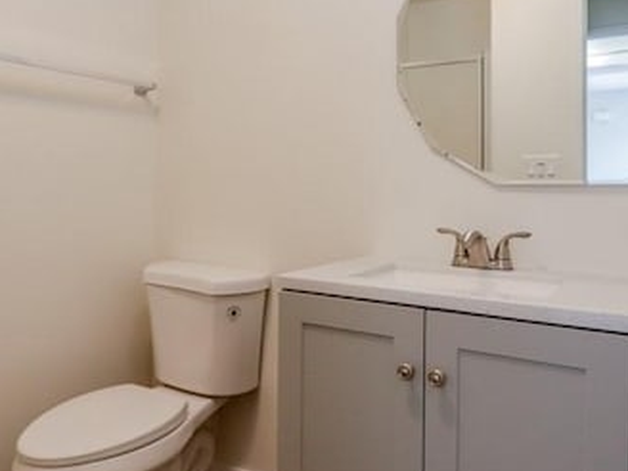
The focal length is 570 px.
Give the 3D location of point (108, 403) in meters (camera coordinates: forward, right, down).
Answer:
(1.63, -0.57, 0.46)

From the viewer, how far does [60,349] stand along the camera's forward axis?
6.07ft

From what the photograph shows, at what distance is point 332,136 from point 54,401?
1.21 meters

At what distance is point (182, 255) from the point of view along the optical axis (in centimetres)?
207

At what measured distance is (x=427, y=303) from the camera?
1.14m

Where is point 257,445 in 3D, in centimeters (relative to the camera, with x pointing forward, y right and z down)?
(194, -19, 67)

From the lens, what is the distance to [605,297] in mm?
1105

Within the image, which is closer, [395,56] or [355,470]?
[355,470]

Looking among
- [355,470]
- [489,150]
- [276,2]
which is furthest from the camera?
[276,2]

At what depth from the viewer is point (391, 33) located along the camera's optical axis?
5.19 feet

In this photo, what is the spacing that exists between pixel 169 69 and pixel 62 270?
0.81 meters

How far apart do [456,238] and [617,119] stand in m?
0.47

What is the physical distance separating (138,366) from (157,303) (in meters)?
0.39

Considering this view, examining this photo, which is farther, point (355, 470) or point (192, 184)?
point (192, 184)

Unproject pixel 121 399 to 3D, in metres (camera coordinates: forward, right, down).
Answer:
(1.65, -0.54, 0.45)

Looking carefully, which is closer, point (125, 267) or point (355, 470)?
point (355, 470)

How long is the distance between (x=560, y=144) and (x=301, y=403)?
88 cm

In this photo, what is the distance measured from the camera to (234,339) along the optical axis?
1793 millimetres

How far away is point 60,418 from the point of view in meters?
1.53

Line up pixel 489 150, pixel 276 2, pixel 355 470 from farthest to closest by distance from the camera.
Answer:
pixel 276 2
pixel 489 150
pixel 355 470

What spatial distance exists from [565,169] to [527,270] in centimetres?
27

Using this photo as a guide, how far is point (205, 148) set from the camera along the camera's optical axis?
198cm

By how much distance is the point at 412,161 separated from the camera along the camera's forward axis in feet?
5.21
